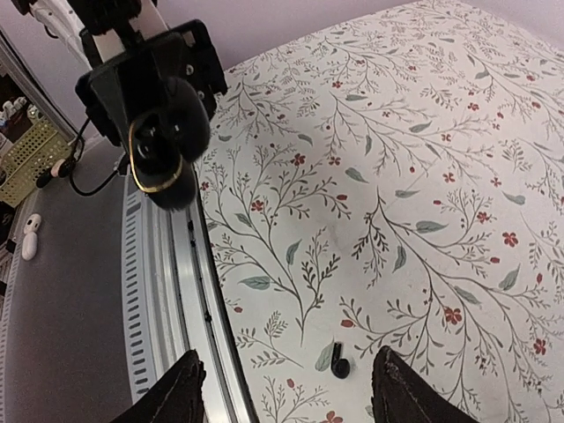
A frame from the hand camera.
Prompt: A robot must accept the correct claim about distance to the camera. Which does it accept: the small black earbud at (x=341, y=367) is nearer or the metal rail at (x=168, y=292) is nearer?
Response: the small black earbud is nearer

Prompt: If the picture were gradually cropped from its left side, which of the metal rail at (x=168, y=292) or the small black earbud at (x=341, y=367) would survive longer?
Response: the small black earbud

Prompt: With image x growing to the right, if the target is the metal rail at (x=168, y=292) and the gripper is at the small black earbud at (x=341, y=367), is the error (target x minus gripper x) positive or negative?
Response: negative

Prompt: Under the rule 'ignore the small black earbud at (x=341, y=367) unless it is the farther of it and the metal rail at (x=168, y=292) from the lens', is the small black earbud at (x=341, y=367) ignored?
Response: yes

